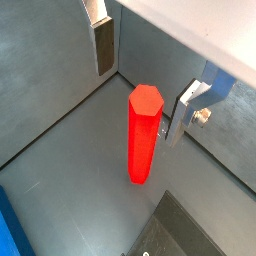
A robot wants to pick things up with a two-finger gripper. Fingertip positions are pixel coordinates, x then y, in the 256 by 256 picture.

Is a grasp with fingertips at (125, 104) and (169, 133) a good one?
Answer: Yes

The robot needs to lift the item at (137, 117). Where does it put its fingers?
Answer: [[120, 117], [167, 126]]

